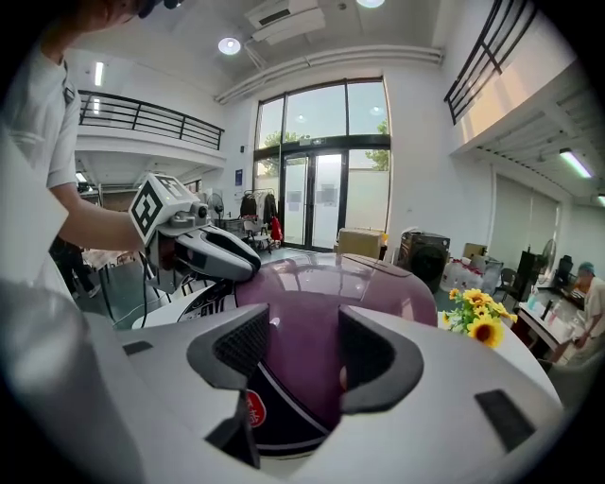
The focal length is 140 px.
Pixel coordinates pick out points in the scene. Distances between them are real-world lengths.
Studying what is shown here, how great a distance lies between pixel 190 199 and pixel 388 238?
2.978 m

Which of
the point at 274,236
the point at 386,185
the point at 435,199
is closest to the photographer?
the point at 435,199

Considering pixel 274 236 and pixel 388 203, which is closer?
pixel 388 203

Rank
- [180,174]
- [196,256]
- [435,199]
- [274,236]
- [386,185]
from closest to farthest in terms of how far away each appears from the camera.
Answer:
1. [196,256]
2. [435,199]
3. [386,185]
4. [274,236]
5. [180,174]

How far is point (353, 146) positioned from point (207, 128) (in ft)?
13.762

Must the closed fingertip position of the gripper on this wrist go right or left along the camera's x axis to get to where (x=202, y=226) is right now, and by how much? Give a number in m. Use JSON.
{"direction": "left", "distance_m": 0.151}

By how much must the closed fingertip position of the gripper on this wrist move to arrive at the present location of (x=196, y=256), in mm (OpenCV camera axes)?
(-118, -32, 37)

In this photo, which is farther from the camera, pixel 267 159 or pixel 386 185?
pixel 267 159

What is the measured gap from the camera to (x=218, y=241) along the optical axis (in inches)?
8.19

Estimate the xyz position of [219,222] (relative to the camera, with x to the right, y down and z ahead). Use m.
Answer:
(-2.310, -0.431, 3.632)

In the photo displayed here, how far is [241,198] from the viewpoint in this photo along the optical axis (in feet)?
12.365

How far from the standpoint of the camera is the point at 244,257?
0.207 m

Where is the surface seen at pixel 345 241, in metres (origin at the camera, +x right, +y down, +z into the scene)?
(0.572, 0.045, 1.902)

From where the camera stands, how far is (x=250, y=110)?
3.195 m

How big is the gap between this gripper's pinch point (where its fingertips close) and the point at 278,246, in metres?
3.631

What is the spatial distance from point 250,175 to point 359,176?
2.896 meters

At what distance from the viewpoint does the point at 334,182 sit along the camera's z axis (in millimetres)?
3050

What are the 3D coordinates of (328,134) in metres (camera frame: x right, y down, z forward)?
(0.581, -2.395, 2.874)

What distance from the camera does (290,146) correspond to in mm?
3233

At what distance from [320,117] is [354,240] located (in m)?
3.136

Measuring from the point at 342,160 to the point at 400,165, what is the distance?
120.4cm

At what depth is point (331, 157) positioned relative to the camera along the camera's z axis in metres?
2.965

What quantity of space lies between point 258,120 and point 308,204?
310.6 centimetres

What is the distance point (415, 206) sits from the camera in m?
2.232

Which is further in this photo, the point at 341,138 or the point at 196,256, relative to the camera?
the point at 341,138

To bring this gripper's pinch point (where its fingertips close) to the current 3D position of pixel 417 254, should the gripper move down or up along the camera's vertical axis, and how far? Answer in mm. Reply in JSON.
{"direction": "down", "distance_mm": 173}

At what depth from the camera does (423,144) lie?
191.5 cm
